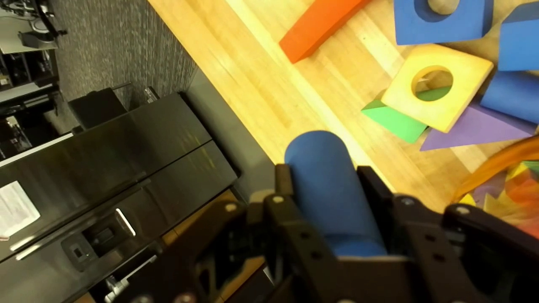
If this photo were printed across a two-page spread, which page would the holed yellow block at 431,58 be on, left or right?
right
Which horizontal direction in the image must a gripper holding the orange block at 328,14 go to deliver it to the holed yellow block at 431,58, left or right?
right
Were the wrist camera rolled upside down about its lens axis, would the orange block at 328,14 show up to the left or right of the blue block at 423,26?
right
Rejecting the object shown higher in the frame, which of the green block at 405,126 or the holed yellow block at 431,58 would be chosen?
the green block
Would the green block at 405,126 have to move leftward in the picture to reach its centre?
yes
